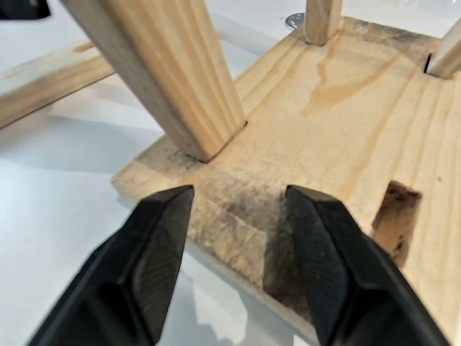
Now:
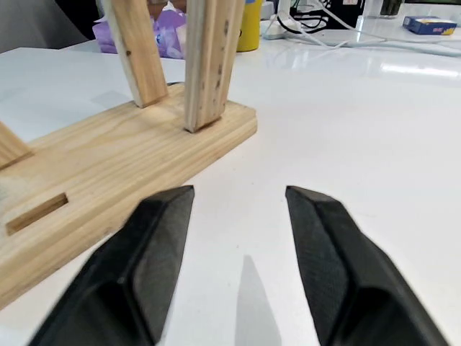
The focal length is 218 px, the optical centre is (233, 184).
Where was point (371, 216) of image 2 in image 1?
out of view
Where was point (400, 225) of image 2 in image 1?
out of view
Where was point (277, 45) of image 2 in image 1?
out of view
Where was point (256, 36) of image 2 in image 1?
out of view
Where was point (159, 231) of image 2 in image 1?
on the gripper
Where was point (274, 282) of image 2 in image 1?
out of view
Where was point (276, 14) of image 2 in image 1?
out of view
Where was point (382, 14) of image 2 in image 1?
out of view
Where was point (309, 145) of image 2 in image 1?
out of view
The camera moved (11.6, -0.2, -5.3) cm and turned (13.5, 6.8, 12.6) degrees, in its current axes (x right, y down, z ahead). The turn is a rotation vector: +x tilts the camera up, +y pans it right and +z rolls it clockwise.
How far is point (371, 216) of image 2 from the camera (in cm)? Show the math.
In image 1: out of view, so can't triangulate
Depth by eye ≈ 15.1 cm
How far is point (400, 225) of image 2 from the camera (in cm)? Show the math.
In image 1: out of view, so can't triangulate
Depth by eye ≈ 14.4 cm
